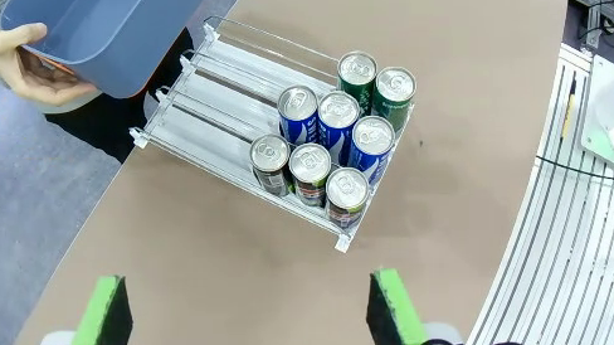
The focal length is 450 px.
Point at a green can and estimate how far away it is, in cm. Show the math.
Position in the image: (394, 87)
Edges: (374, 92), (410, 104)
Size in pixels = √((410 − 374)² + (104 − 92)²) = 38 px
Physical size ≈ 4.8 cm
Distance = focal length × physical size / size in pixels = 450 × 4.8 / 38 = 56.8 cm
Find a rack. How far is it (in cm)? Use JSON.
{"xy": [206, 121], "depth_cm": 72.6}
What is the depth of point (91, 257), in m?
0.668
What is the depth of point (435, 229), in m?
0.610
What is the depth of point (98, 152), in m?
1.757
